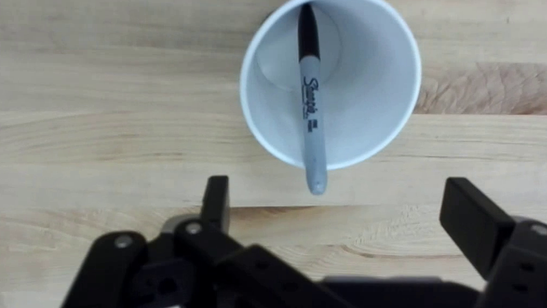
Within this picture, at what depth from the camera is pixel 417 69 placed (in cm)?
19.0

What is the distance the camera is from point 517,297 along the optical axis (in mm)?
83

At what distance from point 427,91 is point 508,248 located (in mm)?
236

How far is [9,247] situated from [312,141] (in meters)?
0.296

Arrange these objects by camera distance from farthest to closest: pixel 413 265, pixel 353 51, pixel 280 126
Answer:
pixel 413 265 → pixel 353 51 → pixel 280 126

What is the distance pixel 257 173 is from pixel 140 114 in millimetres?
105

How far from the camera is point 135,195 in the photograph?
0.327 metres

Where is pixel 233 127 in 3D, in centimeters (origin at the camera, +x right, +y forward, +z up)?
(-3.1, 30.9, 2.1)

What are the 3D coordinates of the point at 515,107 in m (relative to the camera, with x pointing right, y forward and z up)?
(0.198, 0.331, 0.038)

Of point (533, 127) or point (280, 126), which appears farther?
point (533, 127)

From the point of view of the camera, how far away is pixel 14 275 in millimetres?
352

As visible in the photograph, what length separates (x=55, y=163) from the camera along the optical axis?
0.306m

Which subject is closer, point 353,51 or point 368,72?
point 368,72

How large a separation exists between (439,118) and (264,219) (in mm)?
170

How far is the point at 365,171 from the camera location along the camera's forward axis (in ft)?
1.124

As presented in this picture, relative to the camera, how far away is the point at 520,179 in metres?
0.363

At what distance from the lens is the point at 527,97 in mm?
328

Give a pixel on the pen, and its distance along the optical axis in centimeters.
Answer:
(313, 111), 21.3 centimeters
